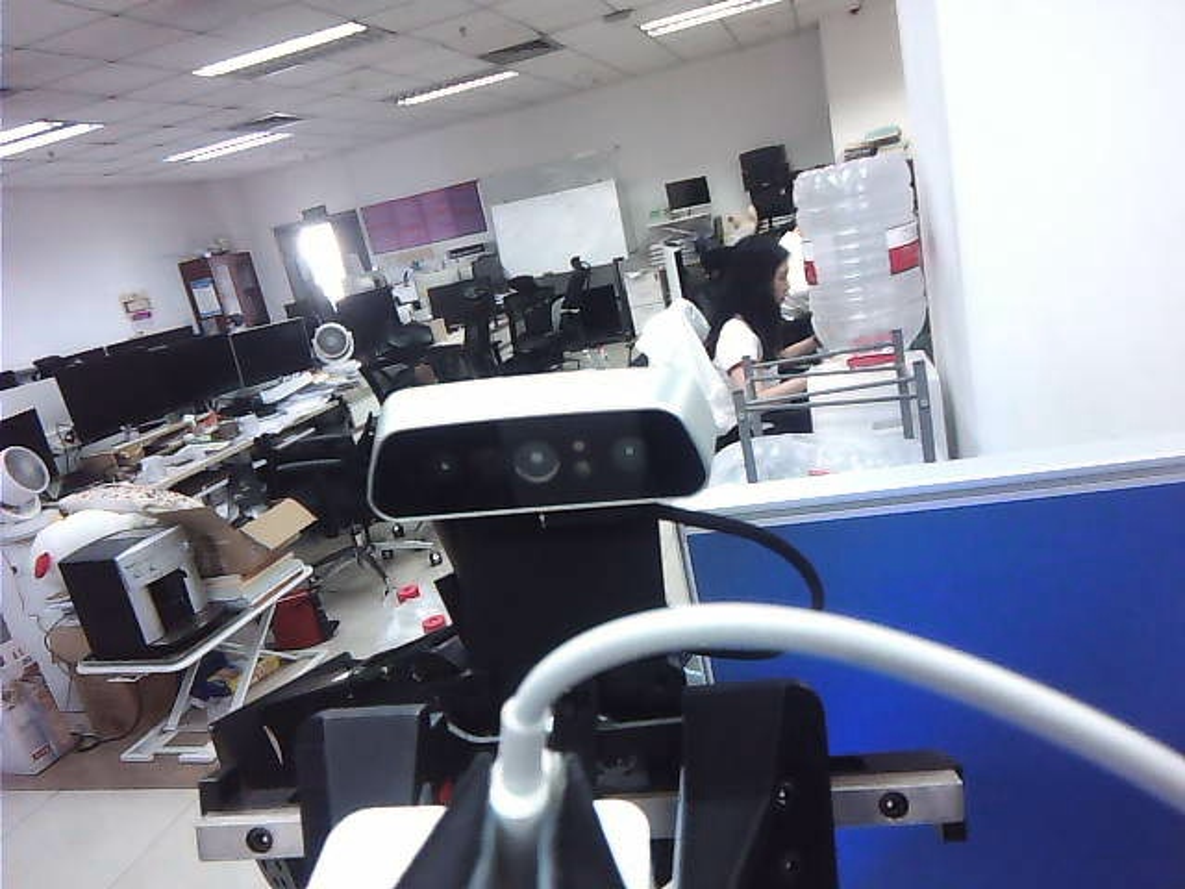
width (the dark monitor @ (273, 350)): 0.8 feet
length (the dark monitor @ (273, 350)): 1.2 feet
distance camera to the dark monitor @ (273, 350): 13.7 feet
